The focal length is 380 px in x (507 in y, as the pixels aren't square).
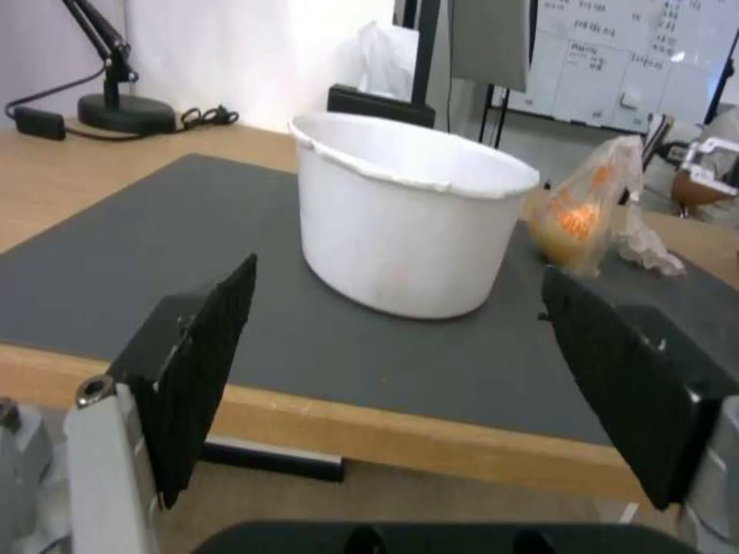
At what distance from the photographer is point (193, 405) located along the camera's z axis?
0.294 ft

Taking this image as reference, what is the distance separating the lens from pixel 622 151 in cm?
41.6

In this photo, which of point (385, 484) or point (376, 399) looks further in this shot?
point (385, 484)

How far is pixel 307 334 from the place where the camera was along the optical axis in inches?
10.74

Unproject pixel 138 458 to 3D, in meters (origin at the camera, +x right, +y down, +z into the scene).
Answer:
(-0.045, 0.026, 0.071)

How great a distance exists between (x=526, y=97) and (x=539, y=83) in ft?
0.36

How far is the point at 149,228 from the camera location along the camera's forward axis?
1.163 feet

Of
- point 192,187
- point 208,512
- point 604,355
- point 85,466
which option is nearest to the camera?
point 85,466

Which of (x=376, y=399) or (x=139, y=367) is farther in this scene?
(x=376, y=399)

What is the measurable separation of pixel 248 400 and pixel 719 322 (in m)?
0.50

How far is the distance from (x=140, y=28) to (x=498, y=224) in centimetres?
83.0

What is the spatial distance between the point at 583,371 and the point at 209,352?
0.343ft

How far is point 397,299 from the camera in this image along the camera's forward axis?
303 mm

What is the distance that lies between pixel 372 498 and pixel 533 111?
7.944 ft

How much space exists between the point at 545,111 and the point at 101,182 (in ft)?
9.51

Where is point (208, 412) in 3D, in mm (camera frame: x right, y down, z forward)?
(-42, 27, 98)

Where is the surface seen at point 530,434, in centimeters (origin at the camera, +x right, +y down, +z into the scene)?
(10.1, 7.3, 23.3)

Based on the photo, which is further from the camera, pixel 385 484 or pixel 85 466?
pixel 385 484

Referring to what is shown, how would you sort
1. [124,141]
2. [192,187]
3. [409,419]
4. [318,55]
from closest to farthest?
[409,419], [192,187], [124,141], [318,55]

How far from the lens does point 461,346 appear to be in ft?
0.97

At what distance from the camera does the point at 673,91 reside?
2.70 meters

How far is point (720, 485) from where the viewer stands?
0.07 m

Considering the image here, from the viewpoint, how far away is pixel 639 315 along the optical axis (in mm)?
93
